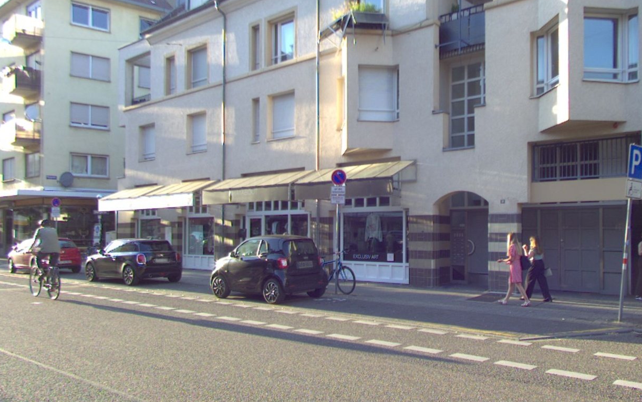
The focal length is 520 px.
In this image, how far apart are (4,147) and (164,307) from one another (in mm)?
28874

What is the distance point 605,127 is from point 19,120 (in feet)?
118

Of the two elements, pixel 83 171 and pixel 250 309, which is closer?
pixel 250 309

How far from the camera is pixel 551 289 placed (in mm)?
11514

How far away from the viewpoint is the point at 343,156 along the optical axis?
55.8 feet

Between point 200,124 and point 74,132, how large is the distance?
15346 mm

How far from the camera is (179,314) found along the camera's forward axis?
10536mm

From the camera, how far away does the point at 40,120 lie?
33.7 metres

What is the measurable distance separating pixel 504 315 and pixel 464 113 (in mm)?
8432

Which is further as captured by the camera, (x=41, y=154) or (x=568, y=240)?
(x=41, y=154)

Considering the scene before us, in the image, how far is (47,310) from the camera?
11051 millimetres

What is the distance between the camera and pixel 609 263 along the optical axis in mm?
12690

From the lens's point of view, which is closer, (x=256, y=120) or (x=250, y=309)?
(x=250, y=309)

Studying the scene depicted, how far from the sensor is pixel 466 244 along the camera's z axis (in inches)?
606

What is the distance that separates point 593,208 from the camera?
13.0 m

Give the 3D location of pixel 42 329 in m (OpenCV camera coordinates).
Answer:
(-4.35, 1.97, 8.60)

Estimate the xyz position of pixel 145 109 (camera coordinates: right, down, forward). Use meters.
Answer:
(-8.10, -4.12, 25.51)

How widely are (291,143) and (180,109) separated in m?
7.15

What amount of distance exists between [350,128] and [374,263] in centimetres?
412

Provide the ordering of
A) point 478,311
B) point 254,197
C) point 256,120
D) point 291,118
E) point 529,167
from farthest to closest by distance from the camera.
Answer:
point 256,120 → point 291,118 → point 254,197 → point 529,167 → point 478,311

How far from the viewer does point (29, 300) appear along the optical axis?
41.0 ft

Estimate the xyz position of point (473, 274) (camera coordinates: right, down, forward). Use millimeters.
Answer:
(4562, 2136, 15291)

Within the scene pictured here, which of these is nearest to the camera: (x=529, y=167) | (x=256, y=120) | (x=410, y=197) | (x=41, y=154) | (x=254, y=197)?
(x=529, y=167)
